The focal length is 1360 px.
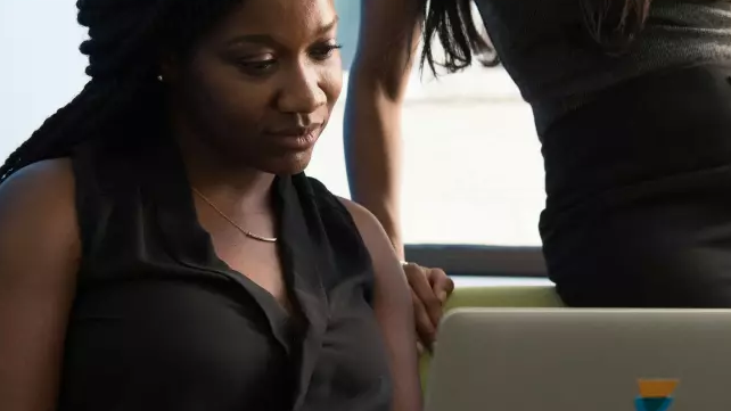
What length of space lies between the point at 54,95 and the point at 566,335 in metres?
1.28

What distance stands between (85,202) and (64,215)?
0.09 ft

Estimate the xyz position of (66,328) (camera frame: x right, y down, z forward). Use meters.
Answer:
(-0.28, 0.12, 1.31)

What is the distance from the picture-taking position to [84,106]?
1.44 m

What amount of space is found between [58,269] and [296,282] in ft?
0.82

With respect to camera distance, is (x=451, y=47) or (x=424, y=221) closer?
(x=451, y=47)

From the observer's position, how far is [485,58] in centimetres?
184

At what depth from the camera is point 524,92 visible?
1704 millimetres

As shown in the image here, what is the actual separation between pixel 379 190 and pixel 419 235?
1117 millimetres

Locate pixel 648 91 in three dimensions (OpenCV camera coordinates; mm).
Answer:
(332, -134, 1582)

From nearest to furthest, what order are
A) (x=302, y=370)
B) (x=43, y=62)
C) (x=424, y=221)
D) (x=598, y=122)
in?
(x=302, y=370) → (x=598, y=122) → (x=43, y=62) → (x=424, y=221)

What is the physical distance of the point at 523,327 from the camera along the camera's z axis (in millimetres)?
873

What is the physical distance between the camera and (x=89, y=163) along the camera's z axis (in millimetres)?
1372

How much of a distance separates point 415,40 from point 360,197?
0.22 metres

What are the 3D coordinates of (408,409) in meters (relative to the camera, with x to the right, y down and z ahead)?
(0.05, 0.22, 1.50)

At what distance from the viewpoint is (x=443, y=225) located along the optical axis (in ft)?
9.76

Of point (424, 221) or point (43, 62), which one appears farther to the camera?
point (424, 221)

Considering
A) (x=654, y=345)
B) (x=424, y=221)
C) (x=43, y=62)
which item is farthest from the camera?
(x=424, y=221)

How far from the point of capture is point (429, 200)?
3.05 m

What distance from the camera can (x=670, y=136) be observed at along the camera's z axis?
1.58 metres

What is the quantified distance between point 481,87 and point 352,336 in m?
1.74

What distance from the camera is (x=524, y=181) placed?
10.1ft

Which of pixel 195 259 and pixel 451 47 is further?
pixel 451 47
